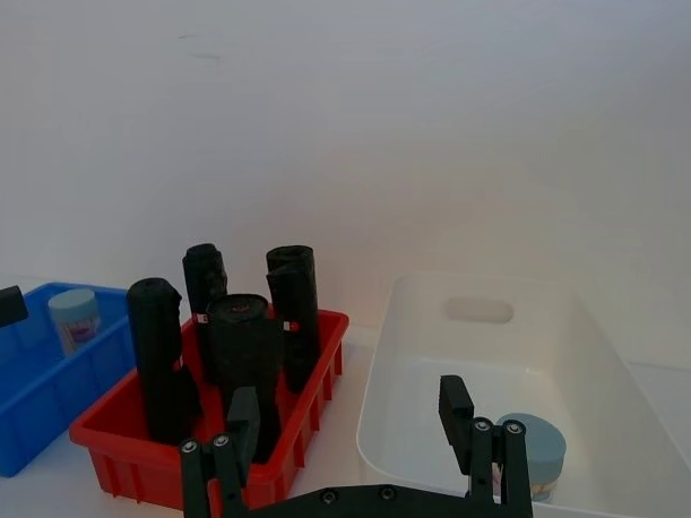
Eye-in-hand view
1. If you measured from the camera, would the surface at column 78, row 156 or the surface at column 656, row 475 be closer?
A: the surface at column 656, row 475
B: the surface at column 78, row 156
A
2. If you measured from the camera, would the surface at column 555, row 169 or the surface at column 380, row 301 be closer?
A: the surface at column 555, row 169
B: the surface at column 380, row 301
A
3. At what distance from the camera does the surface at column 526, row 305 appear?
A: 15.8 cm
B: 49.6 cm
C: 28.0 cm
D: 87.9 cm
B
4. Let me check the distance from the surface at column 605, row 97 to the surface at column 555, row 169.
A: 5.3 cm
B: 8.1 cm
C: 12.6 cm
B
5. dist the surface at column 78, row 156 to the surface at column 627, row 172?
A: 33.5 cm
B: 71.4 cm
B
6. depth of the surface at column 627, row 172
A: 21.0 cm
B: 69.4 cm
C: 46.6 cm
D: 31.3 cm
C
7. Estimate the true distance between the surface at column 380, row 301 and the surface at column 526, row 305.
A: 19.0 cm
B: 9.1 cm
A
